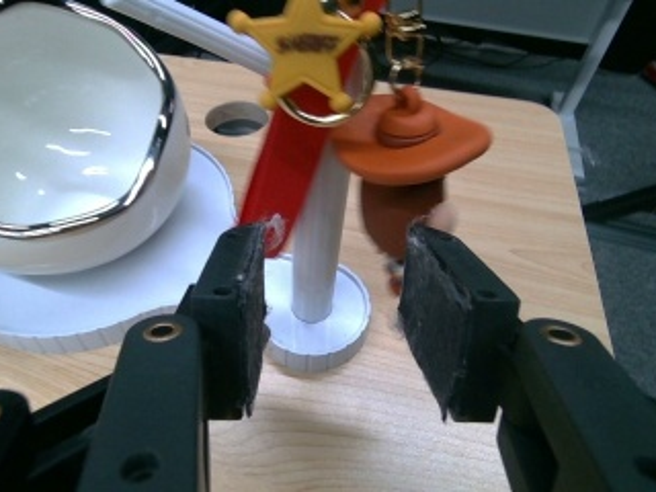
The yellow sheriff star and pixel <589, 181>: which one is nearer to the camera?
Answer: the yellow sheriff star
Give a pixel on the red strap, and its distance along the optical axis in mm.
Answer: <288, 175>, 137 mm
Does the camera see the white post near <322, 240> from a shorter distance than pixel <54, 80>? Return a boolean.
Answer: true
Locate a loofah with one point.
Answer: I can't answer that: there isn't a loofah in the photo.
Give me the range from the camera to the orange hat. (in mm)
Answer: approx. 109 mm
